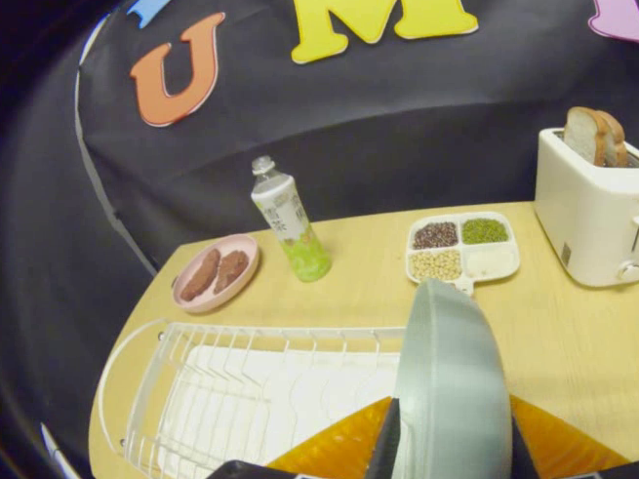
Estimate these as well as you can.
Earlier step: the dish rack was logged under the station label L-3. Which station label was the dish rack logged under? L-3
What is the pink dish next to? The plastic bottle
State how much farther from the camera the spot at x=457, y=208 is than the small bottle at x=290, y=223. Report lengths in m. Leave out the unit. 0.119
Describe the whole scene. A light wooden table stands in front of a black cloth backdrop with colourful letters on it. On the table are a white wire rack, a pink dish with two brownish items, a bottle with a green lower part, a divided white tray of beans or grains, and a white toaster with bread. In the foreground, a gripper with orange fingers holds a pale grey-green dish.
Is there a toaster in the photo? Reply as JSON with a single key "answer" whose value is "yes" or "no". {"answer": "yes"}
